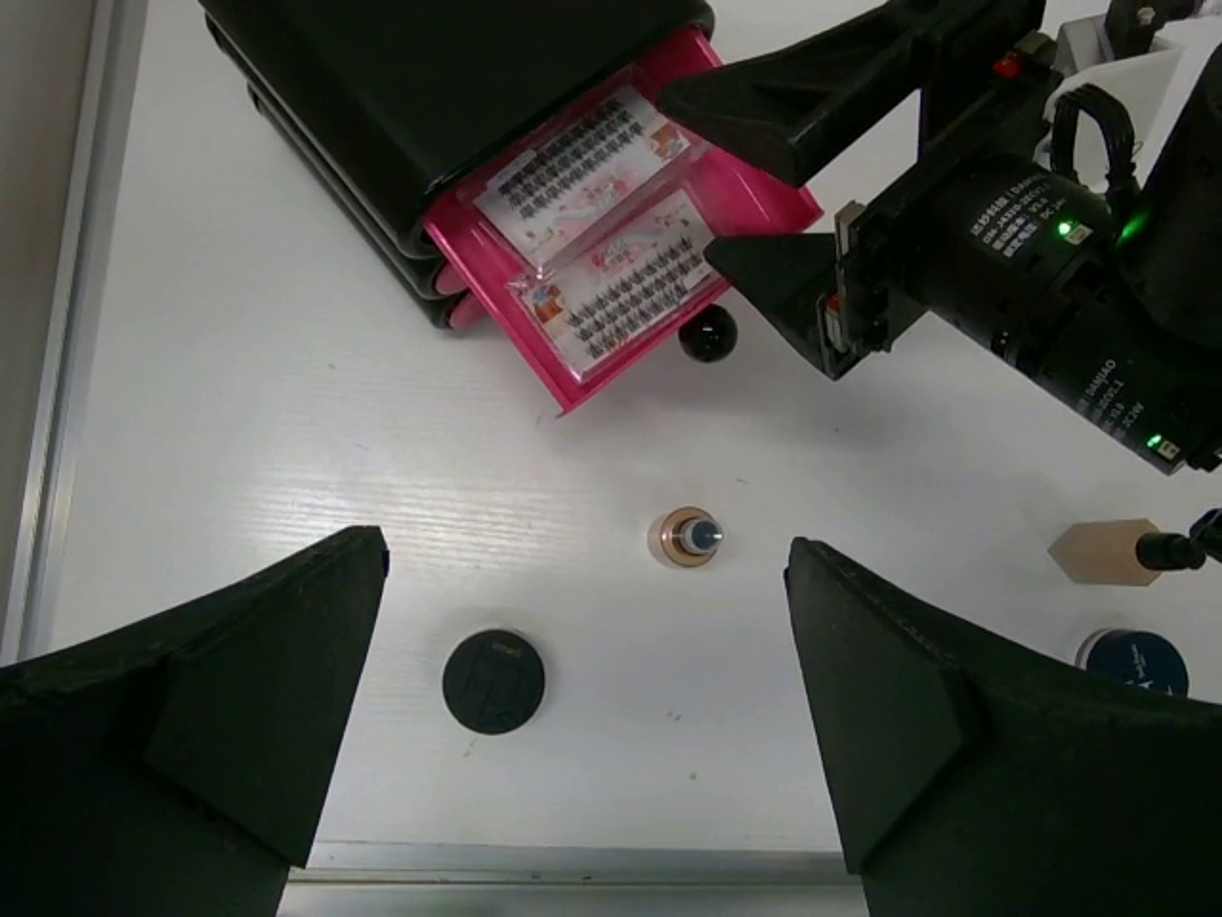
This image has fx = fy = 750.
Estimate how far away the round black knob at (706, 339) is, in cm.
38.2
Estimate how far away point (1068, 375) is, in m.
0.229
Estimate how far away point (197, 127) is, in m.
0.505
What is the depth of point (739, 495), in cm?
51.1
